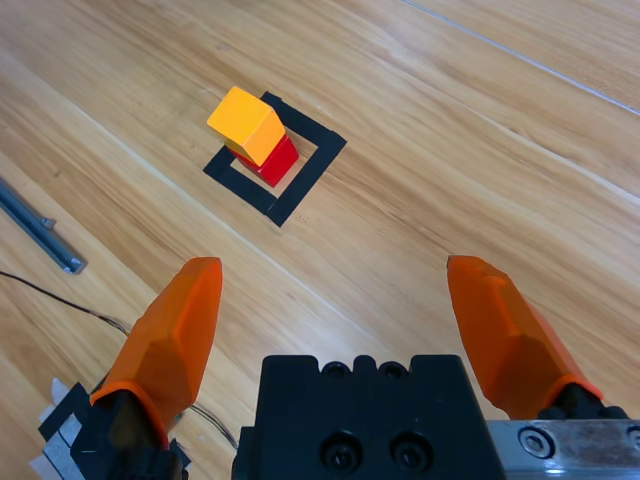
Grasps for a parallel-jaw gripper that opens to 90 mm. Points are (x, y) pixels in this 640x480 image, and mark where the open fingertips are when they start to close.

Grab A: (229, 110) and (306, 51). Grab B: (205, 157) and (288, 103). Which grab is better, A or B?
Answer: B

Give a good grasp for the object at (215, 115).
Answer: [[229, 161], [278, 111]]

